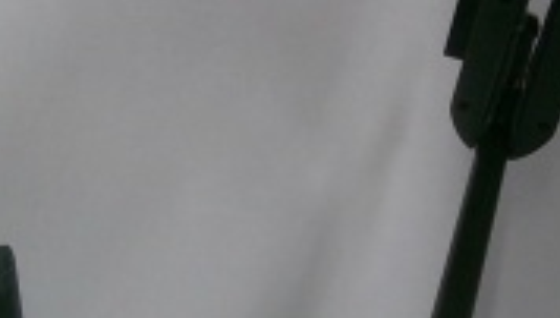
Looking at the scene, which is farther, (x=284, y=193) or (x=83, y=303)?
(x=284, y=193)

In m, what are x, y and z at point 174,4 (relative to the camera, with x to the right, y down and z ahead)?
(-0.040, -0.057, 0.265)

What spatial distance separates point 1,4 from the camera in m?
0.26

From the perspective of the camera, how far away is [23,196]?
0.21 metres

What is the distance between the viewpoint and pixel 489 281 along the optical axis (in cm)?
19.9

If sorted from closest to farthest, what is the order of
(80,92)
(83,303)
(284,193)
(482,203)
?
(482,203), (83,303), (284,193), (80,92)

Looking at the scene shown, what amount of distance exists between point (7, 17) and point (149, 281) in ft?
0.41

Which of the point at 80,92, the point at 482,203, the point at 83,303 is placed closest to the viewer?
the point at 482,203

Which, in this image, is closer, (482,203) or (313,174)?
(482,203)

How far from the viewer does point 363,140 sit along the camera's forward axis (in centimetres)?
23.0

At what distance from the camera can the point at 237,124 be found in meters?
0.23

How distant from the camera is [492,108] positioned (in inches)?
6.30

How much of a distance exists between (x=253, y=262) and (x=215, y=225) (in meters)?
0.02

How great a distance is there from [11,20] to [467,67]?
177 millimetres

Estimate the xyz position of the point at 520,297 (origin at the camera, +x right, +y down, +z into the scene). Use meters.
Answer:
(0.071, 0.041, 0.197)

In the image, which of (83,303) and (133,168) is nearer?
(83,303)

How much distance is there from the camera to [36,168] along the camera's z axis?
22.0cm

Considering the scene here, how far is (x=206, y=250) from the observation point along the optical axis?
0.20 meters

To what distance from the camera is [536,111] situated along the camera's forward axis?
0.16 m

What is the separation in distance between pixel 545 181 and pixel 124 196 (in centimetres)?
13.6

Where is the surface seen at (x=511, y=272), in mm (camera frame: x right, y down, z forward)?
(69, 34, 201)

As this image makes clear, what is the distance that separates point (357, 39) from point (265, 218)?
84mm

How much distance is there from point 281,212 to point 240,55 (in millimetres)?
68
